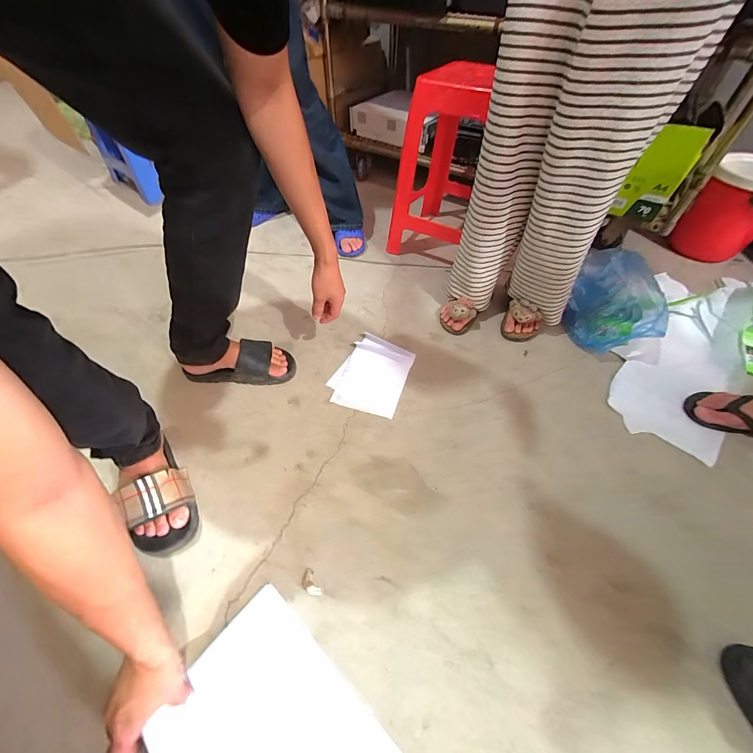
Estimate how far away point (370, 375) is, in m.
0.777
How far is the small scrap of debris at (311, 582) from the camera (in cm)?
52.4
